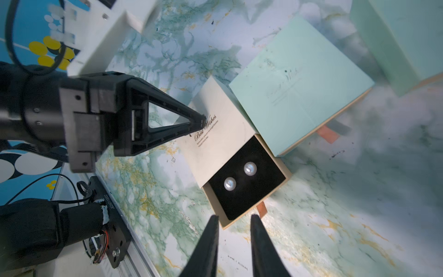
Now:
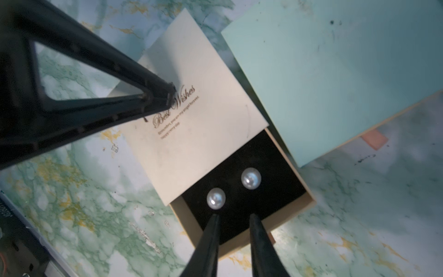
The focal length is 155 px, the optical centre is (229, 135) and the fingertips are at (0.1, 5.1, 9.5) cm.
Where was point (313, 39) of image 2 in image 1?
[276, 81]
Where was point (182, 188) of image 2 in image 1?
[209, 176]
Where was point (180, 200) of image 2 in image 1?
[208, 185]
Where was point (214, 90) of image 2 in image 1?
[225, 116]
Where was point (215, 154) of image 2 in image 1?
[227, 153]
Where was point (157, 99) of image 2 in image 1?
[196, 123]
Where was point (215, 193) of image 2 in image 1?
[229, 180]
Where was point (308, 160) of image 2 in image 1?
[280, 152]
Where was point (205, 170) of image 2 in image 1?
[222, 164]
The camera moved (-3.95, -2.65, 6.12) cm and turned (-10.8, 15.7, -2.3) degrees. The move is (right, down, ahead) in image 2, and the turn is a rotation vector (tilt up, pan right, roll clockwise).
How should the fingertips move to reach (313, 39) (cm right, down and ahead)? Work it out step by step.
Same point in image 1: (276, 81)
Lens distortion: small
Corrected for the turn = (276, 81) rotated by (10.8, -15.7, 2.3) degrees = (237, 50)
Shift in x = 237 - 313 = -76 px
Pixels from centre = 237 - 229 = 8 px
Depth = (focal length * move right - pixels from centre * move ahead) / shift = (155 * (-3.95) - 8 * 6.12) / (-76) = (-612.25 - 48.96) / (-76) = -661.21 / (-76) = 8.7 cm
Right of the camera ≈ 4.7 cm
Down from the camera ≈ -5.1 cm
From the fingertips = (right, down, depth) - fingertips = (4.7, -5.1, 8.7) - (0.1, 5.1, 9.5) = (4.6, -10.2, -0.8) cm
Between the fingers? no
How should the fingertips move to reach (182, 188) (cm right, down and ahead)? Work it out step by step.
Same point in image 1: (209, 176)
Lens distortion: small
Corrected for the turn = (209, 176) rotated by (10.8, -15.7, 2.3) degrees = (163, 146)
Shift in y = 146 - 188 = -42 px
Pixels from centre = 146 - 135 = 11 px
Depth = (focal length * move down - pixels from centre * move ahead) / shift = (155 * (-2.65) - 11 * 6.12) / (-42) = (-410.75 - 67.32) / (-42) = -478.07 / (-42) = 11.4 cm
Right of the camera ≈ -3.5 cm
Down from the camera ≈ 3.6 cm
From the fingertips = (right, down, depth) - fingertips = (-3.5, 3.6, 11.4) - (0.1, 5.1, 9.5) = (-3.6, -1.5, 1.9) cm
Between the fingers? no
